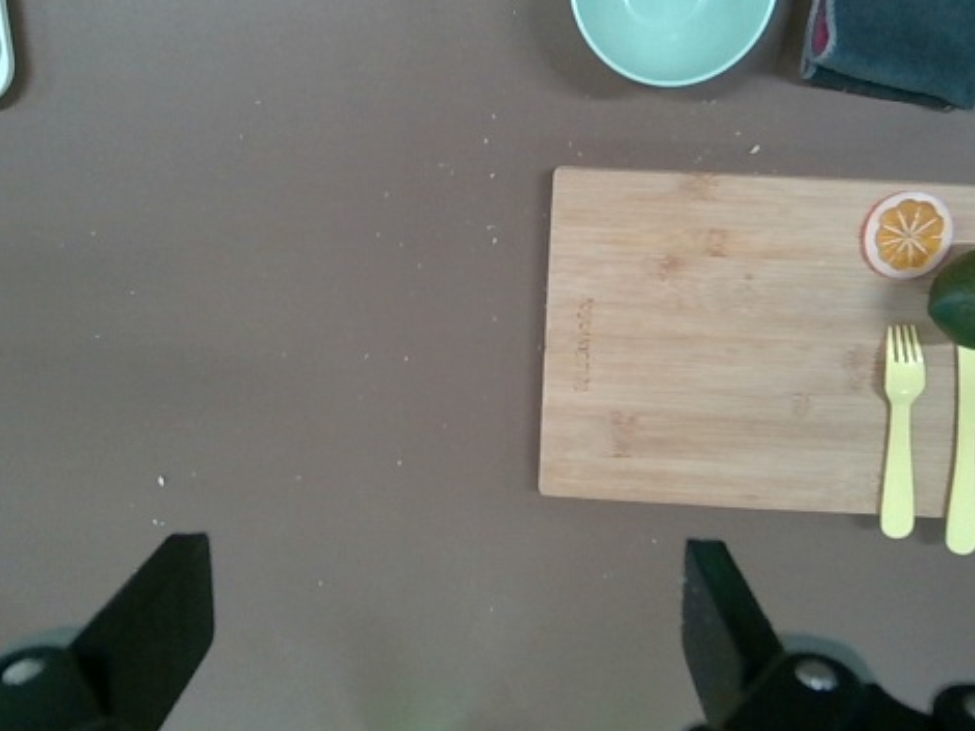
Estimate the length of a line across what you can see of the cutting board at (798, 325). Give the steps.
Actual span ≈ 23.8 cm
Edge pixels: (788, 511), (806, 178)
Span in pixels = √((806 - 788)² + (511 - 178)²) = 333 px
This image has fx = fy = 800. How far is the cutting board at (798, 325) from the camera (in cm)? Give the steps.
Distance = focal length × actual span / span in pixels = 800 × 23.8 / 333 = 57.2 cm
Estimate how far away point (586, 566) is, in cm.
60.7
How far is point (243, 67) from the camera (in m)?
0.538
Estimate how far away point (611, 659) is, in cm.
62.5
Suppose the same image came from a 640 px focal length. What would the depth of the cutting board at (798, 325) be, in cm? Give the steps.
Distance = focal length × actual span / span in pixels = 640 × 23.8 / 333 = 45.7 cm
